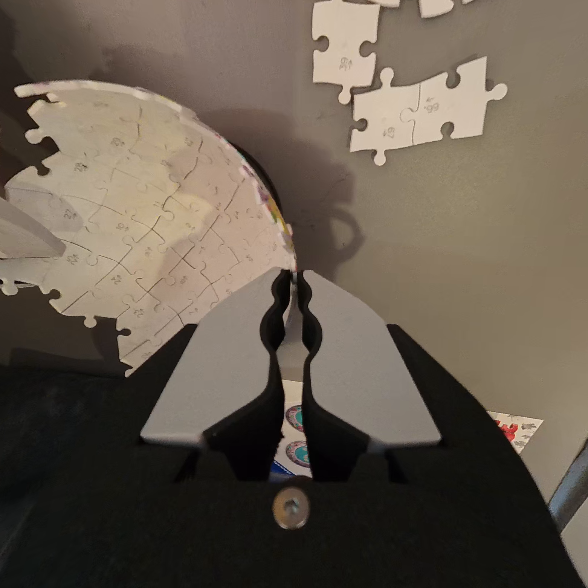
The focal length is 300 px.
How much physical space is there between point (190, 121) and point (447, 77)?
112 millimetres

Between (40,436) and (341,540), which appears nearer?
(341,540)

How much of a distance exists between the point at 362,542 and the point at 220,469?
0.027 meters

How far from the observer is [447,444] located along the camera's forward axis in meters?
0.062

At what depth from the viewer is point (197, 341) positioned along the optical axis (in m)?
0.087

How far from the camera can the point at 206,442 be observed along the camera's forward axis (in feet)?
0.204

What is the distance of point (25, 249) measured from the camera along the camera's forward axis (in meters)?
0.132

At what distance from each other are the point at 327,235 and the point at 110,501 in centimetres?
15.5

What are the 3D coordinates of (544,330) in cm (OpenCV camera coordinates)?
(15.3, 2.3, 18.5)

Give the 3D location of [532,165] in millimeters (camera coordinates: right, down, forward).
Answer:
(112, -60, 143)

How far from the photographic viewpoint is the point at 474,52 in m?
0.127

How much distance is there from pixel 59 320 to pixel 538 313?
36.3 centimetres

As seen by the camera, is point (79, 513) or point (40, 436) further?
point (40, 436)

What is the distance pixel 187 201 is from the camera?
0.546 ft

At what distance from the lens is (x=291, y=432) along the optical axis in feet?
0.943

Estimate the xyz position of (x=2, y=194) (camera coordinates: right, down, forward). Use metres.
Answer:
(-0.197, -0.067, 0.207)

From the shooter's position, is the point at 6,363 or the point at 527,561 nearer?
the point at 527,561

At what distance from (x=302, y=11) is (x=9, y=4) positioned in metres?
0.145

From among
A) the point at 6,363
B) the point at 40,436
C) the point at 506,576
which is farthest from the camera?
the point at 6,363

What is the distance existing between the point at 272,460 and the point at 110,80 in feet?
1.101

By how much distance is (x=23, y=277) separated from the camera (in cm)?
14.2

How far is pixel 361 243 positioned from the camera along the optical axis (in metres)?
0.180

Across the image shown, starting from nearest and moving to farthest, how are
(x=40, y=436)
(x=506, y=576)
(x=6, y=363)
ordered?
(x=506, y=576) < (x=40, y=436) < (x=6, y=363)
